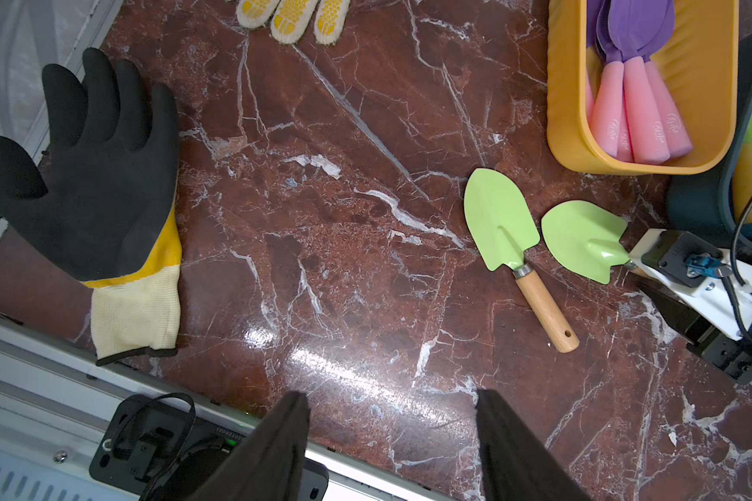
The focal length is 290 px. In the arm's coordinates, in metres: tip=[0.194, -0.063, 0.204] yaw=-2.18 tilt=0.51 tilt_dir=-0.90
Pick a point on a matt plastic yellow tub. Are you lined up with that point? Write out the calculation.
Matt plastic yellow tub: pixel (696, 60)
Where the gripper would land: (359, 298)
Gap right in the picture: about 0.348 m
Gap up in the picture: about 0.230 m
Picture right, in the arm's axes = (cos(yaw), sin(yaw)) = (cos(-2.18), sin(-2.18)) = (-0.572, -0.820)
Picture up, in the arm's axes = (-sin(yaw), cos(yaw)) = (0.820, -0.572)
Move = gap right * picture right + gap up * picture up = 0.348 * (-0.572, -0.820) + 0.230 * (0.820, -0.572) = (-0.010, -0.417) m
Goal = tip + move = (0.194, -0.063) + (-0.010, -0.417) = (0.184, -0.480) m
Length of the move = sqrt((-0.010)^2 + (-0.417)^2) = 0.417 m
Lined up (within 0.02 m)? 0.417 >= 0.02, so no
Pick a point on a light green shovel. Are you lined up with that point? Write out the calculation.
Light green shovel: pixel (496, 212)
Where the gripper would land: (359, 298)
Gap right in the picture: about 0.145 m
Gap up in the picture: about 0.083 m
Picture right, in the arm's axes = (cos(yaw), sin(yaw)) = (cos(-2.18), sin(-2.18)) = (-0.572, -0.820)
Picture up, in the arm's axes = (-sin(yaw), cos(yaw)) = (0.820, -0.572)
Move = gap right * picture right + gap up * picture up = 0.145 * (-0.572, -0.820) + 0.083 * (0.820, -0.572) = (-0.015, -0.166) m
Goal = tip + move = (0.194, -0.063) + (-0.015, -0.166) = (0.179, -0.229) m
Length of the move = sqrt((-0.015)^2 + (-0.166)^2) = 0.167 m
Lined up (within 0.02 m)? 0.167 >= 0.02, so no
